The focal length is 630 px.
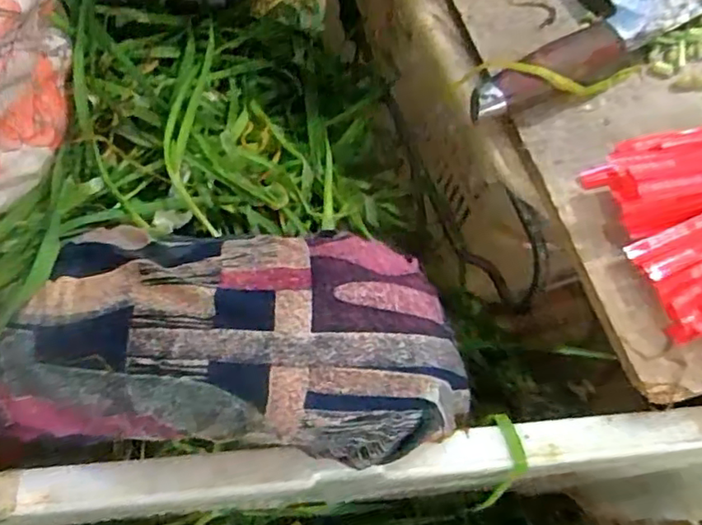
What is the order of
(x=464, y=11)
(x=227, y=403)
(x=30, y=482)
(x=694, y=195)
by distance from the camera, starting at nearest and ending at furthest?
(x=227, y=403) → (x=30, y=482) → (x=694, y=195) → (x=464, y=11)

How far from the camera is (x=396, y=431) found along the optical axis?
29.3 cm

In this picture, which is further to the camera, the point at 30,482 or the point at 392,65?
the point at 392,65

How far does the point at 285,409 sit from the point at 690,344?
0.792ft

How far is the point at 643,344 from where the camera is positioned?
14.78 inches

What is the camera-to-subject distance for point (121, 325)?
11.16 inches

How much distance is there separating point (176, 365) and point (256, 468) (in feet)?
0.29

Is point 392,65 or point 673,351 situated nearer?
point 673,351

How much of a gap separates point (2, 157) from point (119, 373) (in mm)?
151

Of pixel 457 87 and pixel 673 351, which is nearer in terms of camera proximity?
pixel 673 351

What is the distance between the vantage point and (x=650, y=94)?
44.5 centimetres

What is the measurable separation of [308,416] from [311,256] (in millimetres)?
70

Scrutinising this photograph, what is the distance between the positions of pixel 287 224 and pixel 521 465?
226 mm

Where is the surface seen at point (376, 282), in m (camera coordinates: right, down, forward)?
(0.009, 0.009, 0.280)

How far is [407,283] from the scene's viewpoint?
29.0 cm

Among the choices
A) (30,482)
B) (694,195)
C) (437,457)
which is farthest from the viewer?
(694,195)

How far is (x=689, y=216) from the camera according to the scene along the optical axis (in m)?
0.40

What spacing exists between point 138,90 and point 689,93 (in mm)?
365

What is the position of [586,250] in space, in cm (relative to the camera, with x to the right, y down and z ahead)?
(13.3, -0.6, 39.4)

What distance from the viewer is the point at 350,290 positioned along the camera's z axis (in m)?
0.27

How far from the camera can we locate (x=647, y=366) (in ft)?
1.22

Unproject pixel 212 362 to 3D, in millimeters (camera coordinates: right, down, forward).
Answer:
(-61, 44, 269)

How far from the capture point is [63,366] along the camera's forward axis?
0.935ft
